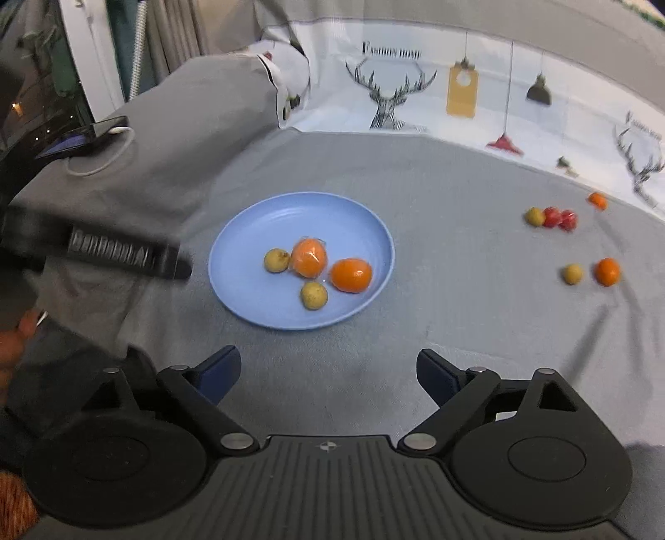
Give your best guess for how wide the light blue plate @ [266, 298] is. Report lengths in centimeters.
~19.7 centimeters.
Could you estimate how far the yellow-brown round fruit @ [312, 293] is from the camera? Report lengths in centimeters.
~29.1 centimeters.
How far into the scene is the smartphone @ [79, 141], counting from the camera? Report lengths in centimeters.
~25.9 centimeters.
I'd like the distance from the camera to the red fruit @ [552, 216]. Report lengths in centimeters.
~35.4 centimeters.
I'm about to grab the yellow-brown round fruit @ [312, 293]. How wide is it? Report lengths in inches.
~1.0 inches.
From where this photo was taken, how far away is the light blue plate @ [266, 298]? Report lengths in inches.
~12.3 inches.
